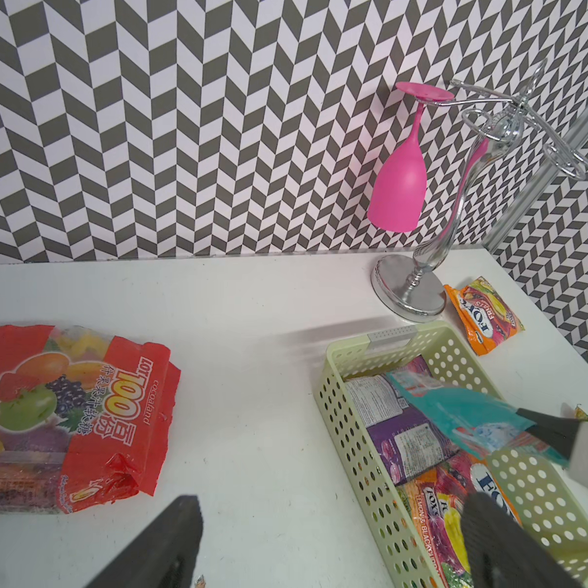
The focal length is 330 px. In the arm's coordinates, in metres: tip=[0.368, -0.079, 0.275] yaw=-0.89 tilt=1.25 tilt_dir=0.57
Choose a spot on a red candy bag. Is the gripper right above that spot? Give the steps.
Red candy bag: at (21, 407)
Spot straight below the gripper: below the image
Error right in the image ~ -0.182 m
Error up in the image ~ 0.104 m
Image right, in the arm's axes = (cos(yaw), sin(yaw)) = (cos(-0.89), sin(-0.89)) = (0.629, -0.777)
Image up, in the arm's axes = (-sin(yaw), cos(yaw)) = (0.777, 0.629)
Move = error right * image right + error up * image up = -0.182 * (0.629, -0.777) + 0.104 * (0.777, 0.629) = (-0.034, 0.207) m
Target = tip + move = (0.368, -0.079) + (-0.034, 0.207) = (0.334, 0.128) m
Distance to move = sqrt((-0.034)**2 + 0.207**2) = 0.210 m
Lined up (within 0.02 m)? 0.210 >= 0.02, so no
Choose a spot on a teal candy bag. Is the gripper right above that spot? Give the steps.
Teal candy bag: at (458, 412)
Spot straight below the gripper: below the image
Error right in the image ~ 0.172 m
Error up in the image ~ 0.113 m
Image right, in the arm's axes = (cos(yaw), sin(yaw)) = (cos(-0.89), sin(-0.89)) = (0.629, -0.777)
Image up, in the arm's axes = (-sin(yaw), cos(yaw)) = (0.777, 0.629)
Move = error right * image right + error up * image up = 0.172 * (0.629, -0.777) + 0.113 * (0.777, 0.629) = (0.196, -0.063) m
Target = tip + move = (0.368, -0.079) + (0.196, -0.063) = (0.564, -0.142) m
Distance to move = sqrt(0.196**2 + (-0.063)**2) = 0.206 m
Lined up (within 0.02 m)? 0.206 >= 0.02, so no
